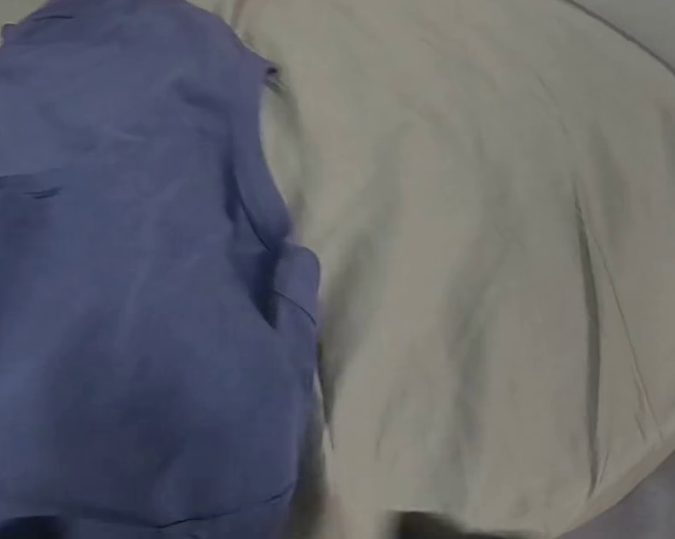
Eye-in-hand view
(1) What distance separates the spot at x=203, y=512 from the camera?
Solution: 0.16 meters
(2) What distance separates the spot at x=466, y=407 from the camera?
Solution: 0.17 meters
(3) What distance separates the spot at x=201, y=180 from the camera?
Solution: 0.25 meters
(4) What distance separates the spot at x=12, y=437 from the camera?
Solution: 0.17 meters
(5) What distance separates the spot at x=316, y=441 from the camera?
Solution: 0.16 meters
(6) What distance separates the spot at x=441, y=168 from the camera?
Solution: 0.24 meters
